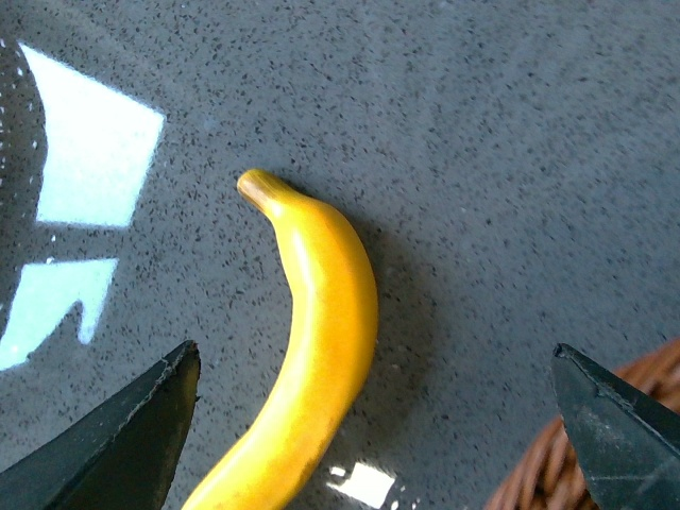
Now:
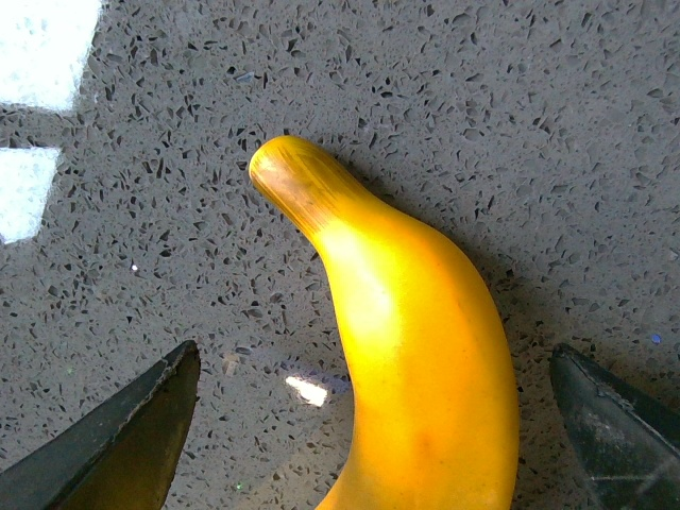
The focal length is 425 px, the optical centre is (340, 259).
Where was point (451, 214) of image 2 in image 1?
[342, 201]
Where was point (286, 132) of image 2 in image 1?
[256, 168]
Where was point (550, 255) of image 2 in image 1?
[398, 217]
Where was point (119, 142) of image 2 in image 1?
[175, 184]
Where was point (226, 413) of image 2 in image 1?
[232, 333]
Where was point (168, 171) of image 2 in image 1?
[199, 196]
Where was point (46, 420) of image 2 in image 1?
[129, 349]
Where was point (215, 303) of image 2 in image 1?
[224, 265]
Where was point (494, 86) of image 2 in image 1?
[354, 136]
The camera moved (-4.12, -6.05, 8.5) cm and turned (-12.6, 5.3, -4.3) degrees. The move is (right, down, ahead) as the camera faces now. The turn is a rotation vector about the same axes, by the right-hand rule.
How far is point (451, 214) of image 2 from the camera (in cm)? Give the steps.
Same point in image 1: (342, 201)
Lens distortion: small
Corrected for the turn = (342, 201) rotated by (12.6, -5.3, 4.3) degrees = (310, 100)
Parallax in x = 310 − 451 = -141 px
Pixels from centre = 310 − 340 = -30 px
Depth = (focal length × move right − pixels from centre × move ahead) / parallax = (425 × (-4.12) − (-30) × 8.5) / (-141) = (-1751 − (-255)) / (-141) = -1496 / (-141) = 10.6 cm
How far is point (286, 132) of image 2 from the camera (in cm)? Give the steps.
Same point in image 1: (256, 168)
Lens distortion: small
Corrected for the turn = (256, 168) rotated by (12.6, -5.3, 4.3) degrees = (217, 52)
Parallax in y = 52 − 132 = -80 px
Pixels from centre = 52 − 259 = -207 px
Depth = (focal length × move down − pixels from centre × move ahead) / parallax = (425 × (-6.05) − (-207) × 8.5) / (-80) = (-2571.25 − (-1759.5)) / (-80) = -811.75 / (-80) = 10.1 cm
